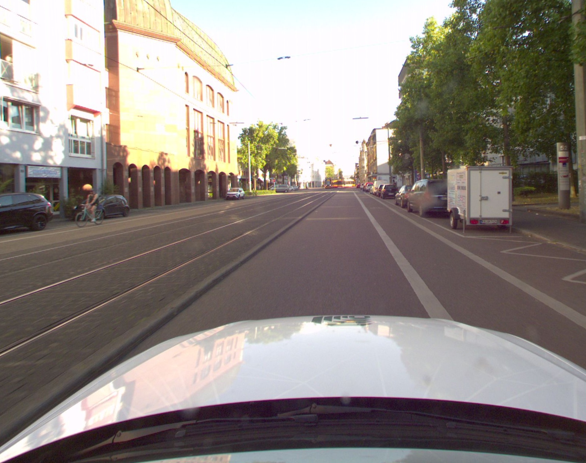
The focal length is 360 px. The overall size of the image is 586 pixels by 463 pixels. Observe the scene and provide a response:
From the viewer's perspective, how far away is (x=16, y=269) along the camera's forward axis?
25.6 feet

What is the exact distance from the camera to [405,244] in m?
8.79

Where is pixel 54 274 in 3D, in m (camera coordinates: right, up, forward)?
(-4.13, -0.69, 7.06)

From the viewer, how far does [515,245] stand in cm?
825

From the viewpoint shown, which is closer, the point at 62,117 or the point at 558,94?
the point at 558,94

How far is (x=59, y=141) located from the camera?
2239cm

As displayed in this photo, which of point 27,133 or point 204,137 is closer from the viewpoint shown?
point 27,133

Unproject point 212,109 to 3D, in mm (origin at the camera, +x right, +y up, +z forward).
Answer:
(-9962, 15345, 45101)

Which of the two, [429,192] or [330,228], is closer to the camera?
[330,228]

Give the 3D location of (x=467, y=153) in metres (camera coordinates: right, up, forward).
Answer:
(12.52, 5.46, 23.74)

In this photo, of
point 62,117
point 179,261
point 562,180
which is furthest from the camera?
point 62,117

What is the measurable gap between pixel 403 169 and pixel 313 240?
1648 inches

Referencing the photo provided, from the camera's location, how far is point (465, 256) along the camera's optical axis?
720cm

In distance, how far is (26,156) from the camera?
802 inches

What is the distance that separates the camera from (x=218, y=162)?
156 ft

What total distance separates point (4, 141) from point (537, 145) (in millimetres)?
29348

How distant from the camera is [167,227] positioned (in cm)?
1464

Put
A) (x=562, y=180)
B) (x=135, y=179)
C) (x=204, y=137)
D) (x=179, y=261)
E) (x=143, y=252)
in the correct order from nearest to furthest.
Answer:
(x=179, y=261) < (x=143, y=252) < (x=562, y=180) < (x=135, y=179) < (x=204, y=137)

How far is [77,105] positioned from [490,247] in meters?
24.5

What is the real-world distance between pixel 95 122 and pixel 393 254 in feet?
80.8

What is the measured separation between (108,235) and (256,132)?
6513cm

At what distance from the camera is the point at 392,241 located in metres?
9.31

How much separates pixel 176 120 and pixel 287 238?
1189 inches
